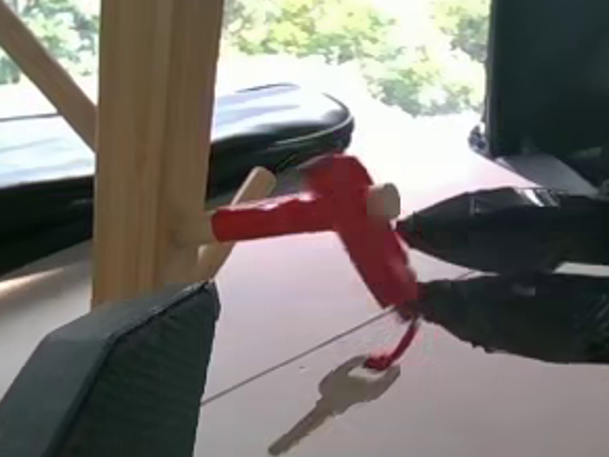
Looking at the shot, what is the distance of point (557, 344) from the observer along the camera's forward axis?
0.744 ft

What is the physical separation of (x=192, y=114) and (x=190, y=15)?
0.026 metres

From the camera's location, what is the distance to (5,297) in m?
0.480

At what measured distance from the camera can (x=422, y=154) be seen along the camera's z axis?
0.769 m

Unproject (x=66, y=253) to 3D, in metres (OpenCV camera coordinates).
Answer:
(-0.141, 0.016, 0.528)

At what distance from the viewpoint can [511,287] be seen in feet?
0.750

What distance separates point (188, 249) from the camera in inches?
9.35

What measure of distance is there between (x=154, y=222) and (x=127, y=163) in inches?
0.68

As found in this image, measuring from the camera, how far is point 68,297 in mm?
485

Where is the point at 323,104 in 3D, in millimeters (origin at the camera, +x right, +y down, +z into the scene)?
(18, -108, 740)

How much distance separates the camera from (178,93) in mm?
214

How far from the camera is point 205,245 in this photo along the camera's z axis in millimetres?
245

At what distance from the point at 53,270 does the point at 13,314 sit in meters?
0.048

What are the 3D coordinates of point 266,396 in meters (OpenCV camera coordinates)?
(-0.019, 0.087, 0.433)

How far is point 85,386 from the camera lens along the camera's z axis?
0.072 meters

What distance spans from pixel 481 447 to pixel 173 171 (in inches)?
10.45
